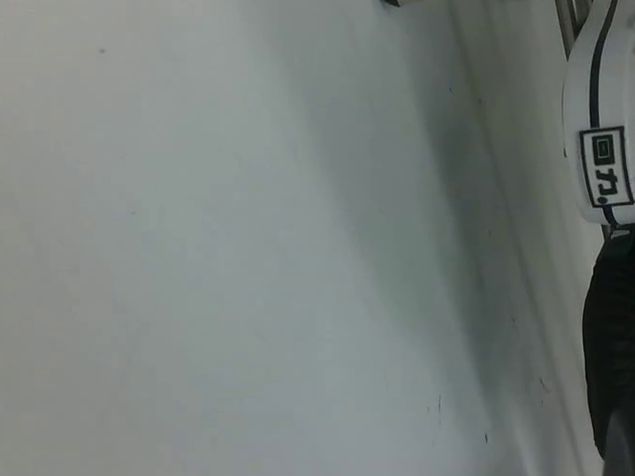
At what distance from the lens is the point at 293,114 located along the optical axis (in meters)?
0.285

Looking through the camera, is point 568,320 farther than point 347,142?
Yes

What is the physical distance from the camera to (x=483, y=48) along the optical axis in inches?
19.21

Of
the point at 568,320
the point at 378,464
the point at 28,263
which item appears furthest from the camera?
the point at 568,320

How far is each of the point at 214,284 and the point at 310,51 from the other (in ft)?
0.340

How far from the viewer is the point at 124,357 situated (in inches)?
7.97

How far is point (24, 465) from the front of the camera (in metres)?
0.175

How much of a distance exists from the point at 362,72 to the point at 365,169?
3.9cm

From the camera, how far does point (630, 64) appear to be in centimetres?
30.4

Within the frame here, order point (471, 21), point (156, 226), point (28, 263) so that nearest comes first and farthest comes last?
point (28, 263)
point (156, 226)
point (471, 21)

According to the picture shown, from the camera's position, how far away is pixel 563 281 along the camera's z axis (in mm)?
601

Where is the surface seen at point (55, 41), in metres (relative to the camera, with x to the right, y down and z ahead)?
(-0.056, -0.043, 0.197)

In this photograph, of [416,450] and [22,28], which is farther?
[416,450]

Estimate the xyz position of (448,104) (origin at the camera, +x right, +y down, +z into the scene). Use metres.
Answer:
(0.064, -0.066, 0.422)

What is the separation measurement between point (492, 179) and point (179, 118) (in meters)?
0.274

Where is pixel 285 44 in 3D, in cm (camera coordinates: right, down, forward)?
(-1.0, -6.3, 28.6)

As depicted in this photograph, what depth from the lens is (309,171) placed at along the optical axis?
11.44 inches

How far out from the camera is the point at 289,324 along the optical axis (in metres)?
0.267

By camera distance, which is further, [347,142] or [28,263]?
[347,142]

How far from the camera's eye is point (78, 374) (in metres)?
0.190

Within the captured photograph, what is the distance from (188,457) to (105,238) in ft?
0.192

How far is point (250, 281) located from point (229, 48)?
0.068 meters

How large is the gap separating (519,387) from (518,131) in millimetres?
164
